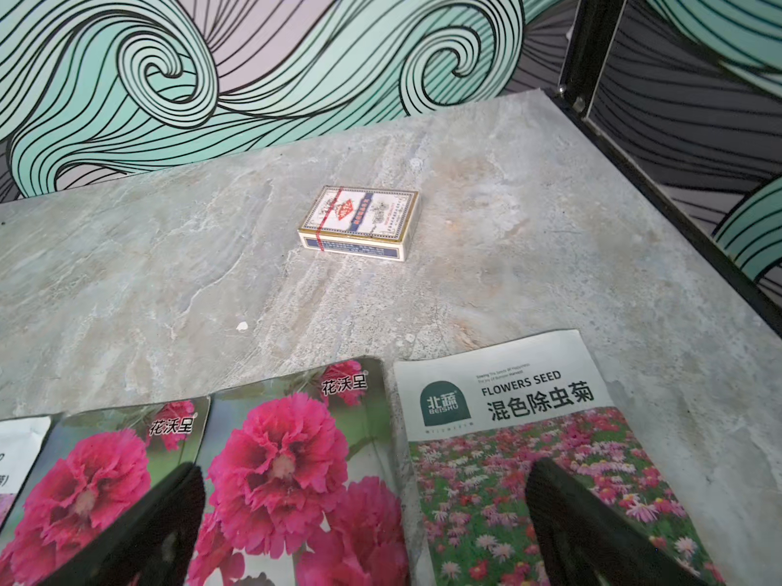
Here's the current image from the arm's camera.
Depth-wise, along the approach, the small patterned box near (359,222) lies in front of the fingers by 195mm.
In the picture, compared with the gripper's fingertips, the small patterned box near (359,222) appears higher.
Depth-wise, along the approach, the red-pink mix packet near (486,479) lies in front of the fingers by 43mm.
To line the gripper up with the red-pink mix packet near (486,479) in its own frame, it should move 62mm to the right and 61mm down.
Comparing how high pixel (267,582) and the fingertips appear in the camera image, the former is lower.
